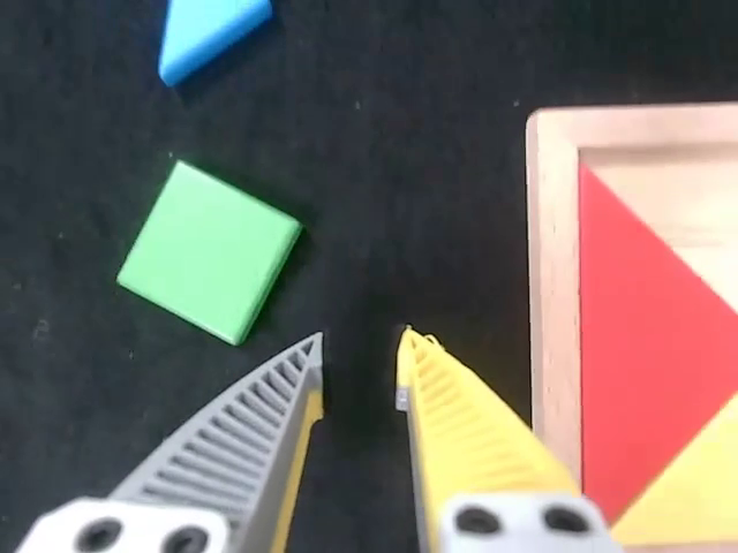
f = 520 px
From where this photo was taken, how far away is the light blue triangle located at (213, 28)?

Approximately 0.133 metres

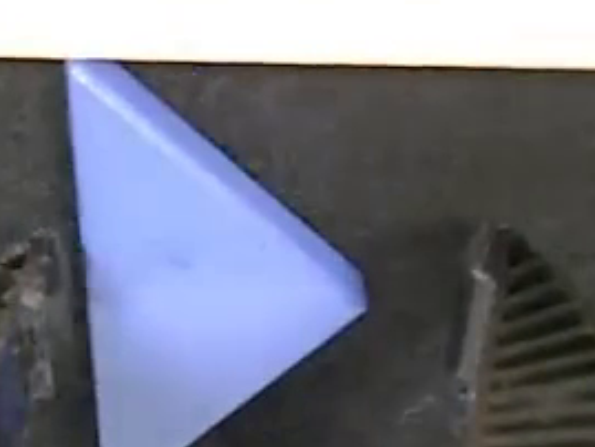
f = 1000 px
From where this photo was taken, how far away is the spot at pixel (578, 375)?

Approximately 0.106 metres

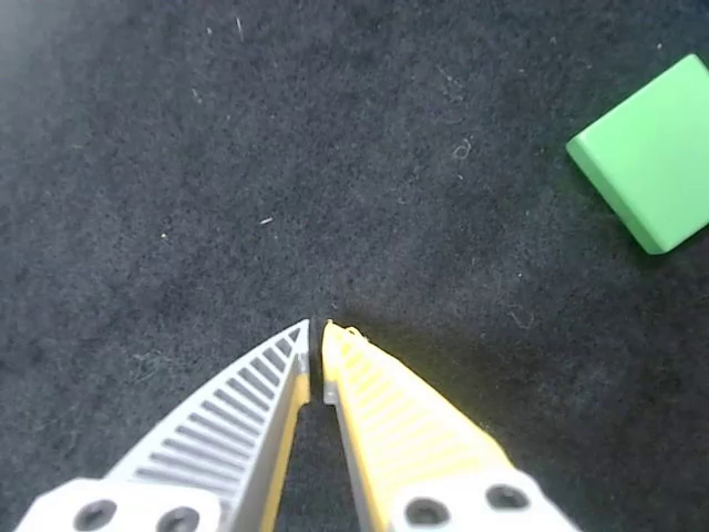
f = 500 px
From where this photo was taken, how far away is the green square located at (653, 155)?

Approximately 0.119 metres

